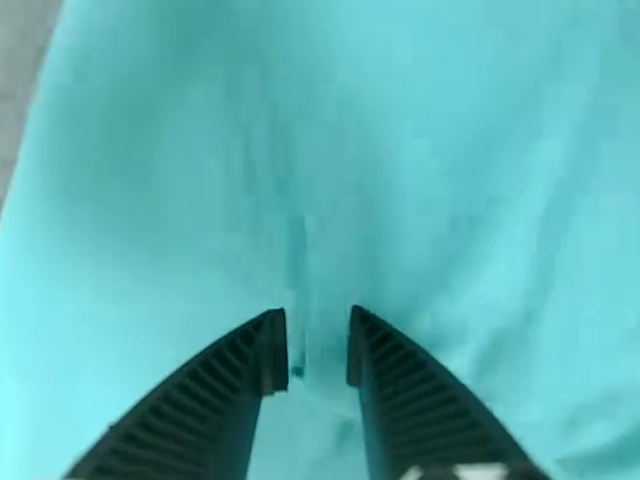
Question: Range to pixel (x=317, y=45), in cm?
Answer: about 13.4 cm

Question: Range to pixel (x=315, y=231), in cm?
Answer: about 14.2 cm

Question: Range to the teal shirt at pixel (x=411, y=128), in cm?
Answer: about 13.6 cm

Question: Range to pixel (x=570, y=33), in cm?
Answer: about 12.9 cm

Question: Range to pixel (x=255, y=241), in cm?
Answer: about 14.4 cm

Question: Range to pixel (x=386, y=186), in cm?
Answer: about 13.9 cm

